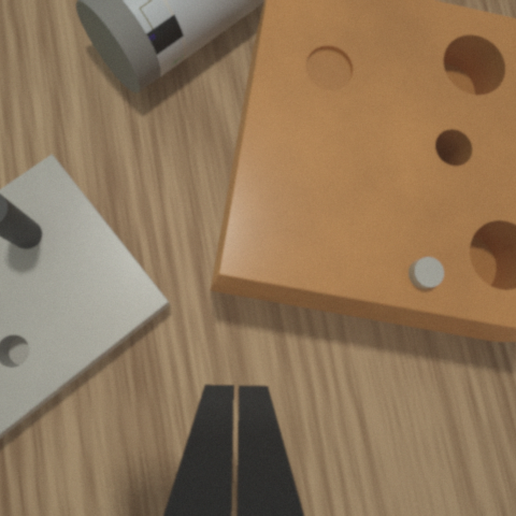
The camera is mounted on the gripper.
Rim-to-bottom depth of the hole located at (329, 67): 0.3 centimeters
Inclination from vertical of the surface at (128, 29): 64°
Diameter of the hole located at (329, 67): 2.3 centimeters
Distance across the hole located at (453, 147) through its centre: 1.8 centimeters
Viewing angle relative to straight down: 13°
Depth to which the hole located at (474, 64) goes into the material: 2.6 centimeters
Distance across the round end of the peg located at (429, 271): 1.3 centimeters
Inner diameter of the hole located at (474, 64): 3.2 centimeters
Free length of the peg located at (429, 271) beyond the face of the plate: 0.6 centimeters
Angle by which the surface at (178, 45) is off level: 73°
